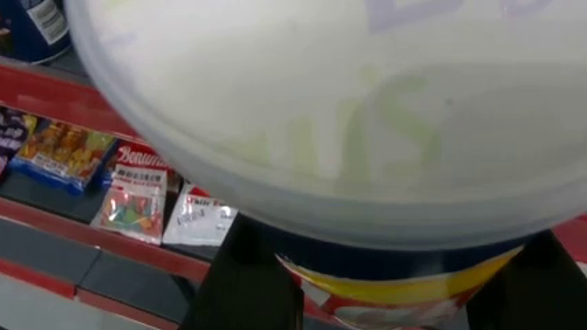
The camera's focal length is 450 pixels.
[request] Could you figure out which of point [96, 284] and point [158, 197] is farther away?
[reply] Point [96, 284] is further away.
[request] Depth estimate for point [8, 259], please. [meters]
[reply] The depth is 1.228 metres.
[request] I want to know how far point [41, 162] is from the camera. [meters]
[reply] The camera is 0.833 metres from point [41, 162].
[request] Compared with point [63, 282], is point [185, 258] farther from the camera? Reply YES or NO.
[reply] NO.
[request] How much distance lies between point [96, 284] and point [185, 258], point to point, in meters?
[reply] Roughly 0.536 metres in a straight line.
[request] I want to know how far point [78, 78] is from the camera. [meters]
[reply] 0.381 metres from the camera.
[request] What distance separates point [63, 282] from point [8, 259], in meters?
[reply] ~0.170 metres
